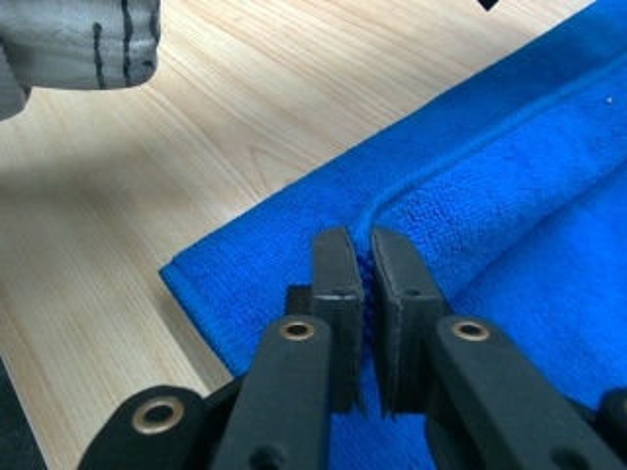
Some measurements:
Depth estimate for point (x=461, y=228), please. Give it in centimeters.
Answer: approximately 12.1 cm
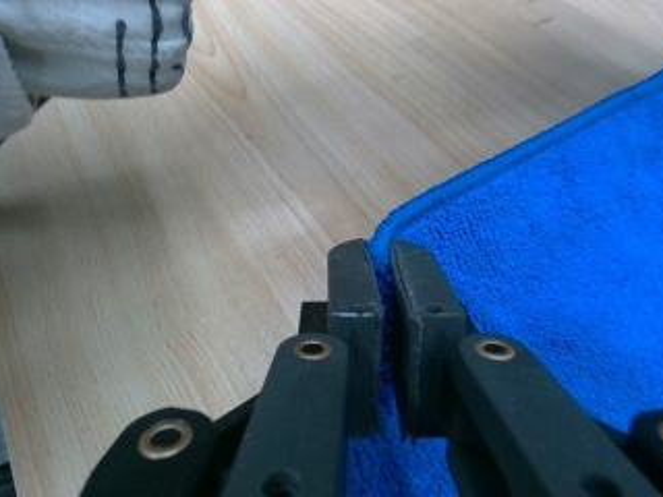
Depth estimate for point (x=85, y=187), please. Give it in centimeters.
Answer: approximately 18.7 cm
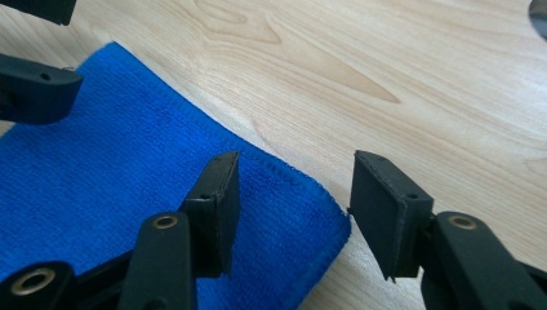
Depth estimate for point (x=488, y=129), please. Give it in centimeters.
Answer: approximately 13.8 cm
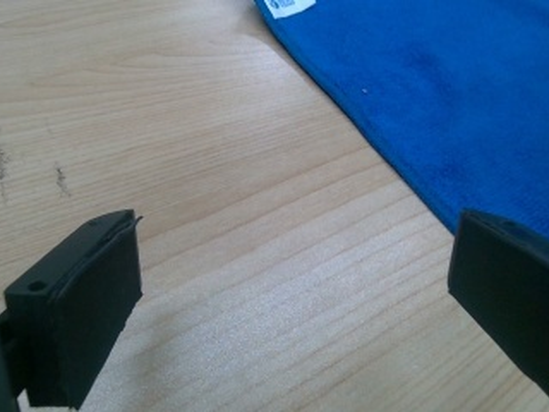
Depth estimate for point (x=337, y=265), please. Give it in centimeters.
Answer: approximately 14.0 cm
